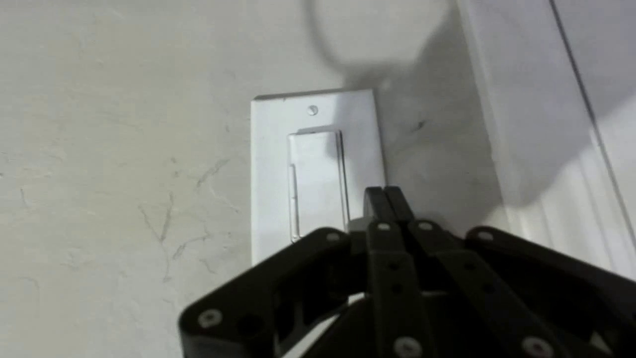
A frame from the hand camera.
estimated depth of point (173,181): 226 millimeters
camera depth of point (443,250): 109 millimeters
point (520,248) observed depth: 114 millimeters
measured depth of point (247,138): 233 millimeters
point (600,160) distance from viewpoint: 215 millimeters
measured depth of point (281,178): 220 millimeters
distance camera to point (405,102): 235 millimeters
true distance point (600,160) to point (247,138): 213 millimeters
